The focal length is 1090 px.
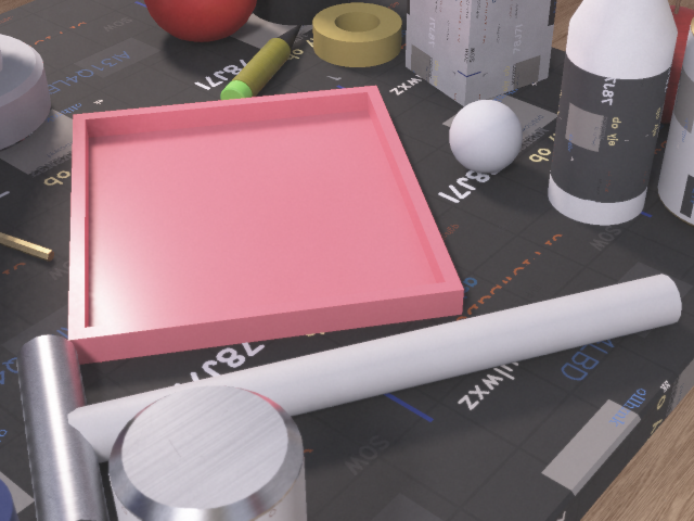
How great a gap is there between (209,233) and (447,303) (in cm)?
14.1

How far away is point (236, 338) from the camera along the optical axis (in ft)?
1.72

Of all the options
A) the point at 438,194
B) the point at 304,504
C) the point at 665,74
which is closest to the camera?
the point at 304,504

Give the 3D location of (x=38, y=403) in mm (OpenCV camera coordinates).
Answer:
(-131, 60, 461)

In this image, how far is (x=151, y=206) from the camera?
613 mm

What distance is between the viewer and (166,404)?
1.012 feet

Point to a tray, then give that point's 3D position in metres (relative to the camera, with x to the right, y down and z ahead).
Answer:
[247,225], at (-0.055, -0.019, 0.599)

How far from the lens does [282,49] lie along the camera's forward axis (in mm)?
738

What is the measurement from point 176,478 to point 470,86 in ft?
1.51

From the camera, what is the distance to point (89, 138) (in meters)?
0.67

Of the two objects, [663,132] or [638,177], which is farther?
[663,132]

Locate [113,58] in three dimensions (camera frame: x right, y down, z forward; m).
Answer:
(-0.163, -0.141, 0.761)

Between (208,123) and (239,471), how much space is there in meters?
0.42

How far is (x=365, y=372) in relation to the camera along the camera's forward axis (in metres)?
0.48

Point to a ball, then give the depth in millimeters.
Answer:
(486,136), 614 millimeters

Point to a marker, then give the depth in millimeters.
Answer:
(261, 67), 715 millimeters

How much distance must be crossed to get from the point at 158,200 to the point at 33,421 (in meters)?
0.19

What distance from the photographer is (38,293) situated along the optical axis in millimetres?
558

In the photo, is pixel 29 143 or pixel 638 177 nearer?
pixel 638 177

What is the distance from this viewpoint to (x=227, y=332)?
52.1 cm
